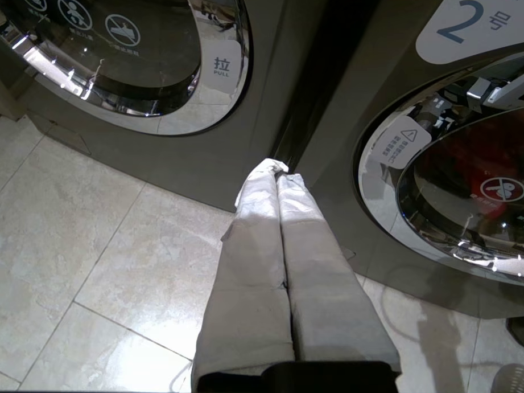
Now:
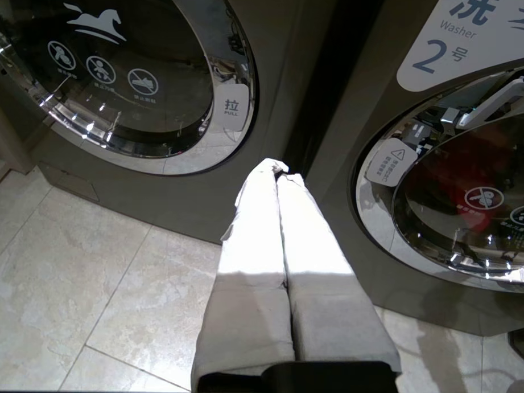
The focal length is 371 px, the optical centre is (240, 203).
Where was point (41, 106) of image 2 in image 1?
[14, 49]
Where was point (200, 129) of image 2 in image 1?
[189, 87]
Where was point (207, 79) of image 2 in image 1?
[195, 32]
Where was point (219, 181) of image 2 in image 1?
[217, 143]
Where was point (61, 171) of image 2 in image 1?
[49, 121]
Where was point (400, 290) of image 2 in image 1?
[399, 269]
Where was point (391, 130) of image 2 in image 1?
[403, 106]
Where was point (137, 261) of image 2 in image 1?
[129, 219]
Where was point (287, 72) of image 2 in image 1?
[285, 28]
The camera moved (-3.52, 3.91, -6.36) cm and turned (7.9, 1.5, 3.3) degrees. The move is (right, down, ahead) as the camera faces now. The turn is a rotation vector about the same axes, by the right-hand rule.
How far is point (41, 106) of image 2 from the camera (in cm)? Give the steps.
In image 1: (14, 49)
Lens distortion: small
Corrected for the turn = (14, 49) rotated by (-7.9, -1.5, -3.3) degrees = (4, 117)
Parallax in x = 4 - 41 = -37 px
Pixels from centre = 4 - 240 = -236 px
Depth = (focal length * move right - pixels from centre * move ahead) / parallax = (371 * (-3.52) - (-236) * (-6.36)) / (-37) = (-1305.92 - 1500.96) / (-37) = -2806.88 / (-37) = 75.9 cm
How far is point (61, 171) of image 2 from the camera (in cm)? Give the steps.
In image 1: (49, 121)
Lens distortion: small
Corrected for the turn = (49, 121) rotated by (-7.9, -1.5, -3.3) degrees = (37, 184)
Parallax in x = 37 - 61 = -24 px
Pixels from centre = 37 - 240 = -203 px
Depth = (focal length * move right - pixels from centre * move ahead) / parallax = (371 * (-3.52) - (-203) * (-6.36)) / (-24) = (-1305.92 - 1291.08) / (-24) = -2597 / (-24) = 108.2 cm
